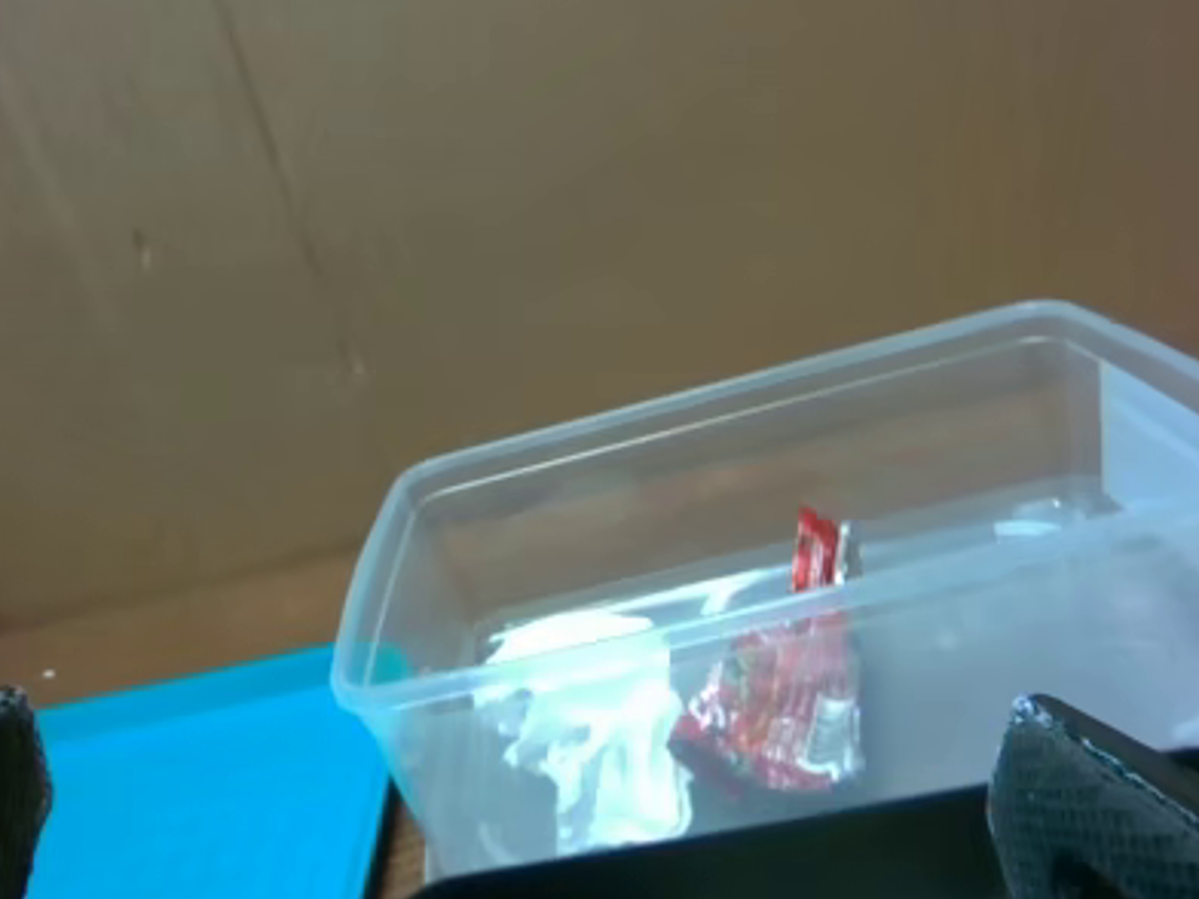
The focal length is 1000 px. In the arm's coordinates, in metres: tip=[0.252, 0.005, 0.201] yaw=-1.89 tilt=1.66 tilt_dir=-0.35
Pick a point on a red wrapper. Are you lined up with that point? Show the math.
Red wrapper: at (763, 732)
Where the gripper would land if it went straight down: below the picture
Offset right in the picture ≈ 0.033 m
Offset up in the picture ≈ 0.181 m
Picture right, in the arm's axes = (cos(yaw), sin(yaw)) = (cos(-1.89), sin(-1.89)) = (-0.314, -0.949)
Picture up, in the arm's axes = (-sin(yaw), cos(yaw)) = (0.949, -0.314)
Move = offset right × picture right + offset up × picture up = 0.033 × (-0.314, -0.949) + 0.181 × (0.949, -0.314) = (0.161, -0.088) m
Target = tip + move = (0.252, 0.005) + (0.161, -0.088) = (0.413, -0.083) m
Distance to move = √(0.161² + (-0.088)²) = 0.183 m
Lined up (within 0.02 m)? 0.183 ≥ 0.02, so no
